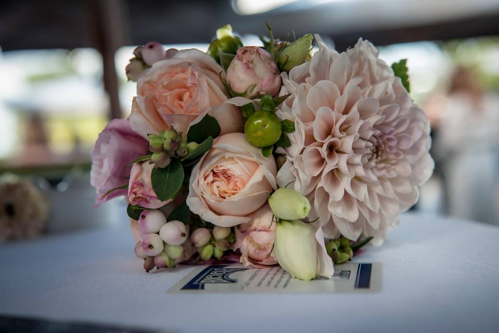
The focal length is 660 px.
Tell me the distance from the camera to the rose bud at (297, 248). 333 millimeters.
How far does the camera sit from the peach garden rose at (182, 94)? 372 millimeters.
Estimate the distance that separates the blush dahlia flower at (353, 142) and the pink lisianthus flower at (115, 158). 135 millimeters.
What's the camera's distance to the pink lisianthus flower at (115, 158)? 378 millimeters.
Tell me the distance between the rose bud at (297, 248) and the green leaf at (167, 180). 79 millimeters.
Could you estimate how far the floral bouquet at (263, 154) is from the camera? 356 millimeters.
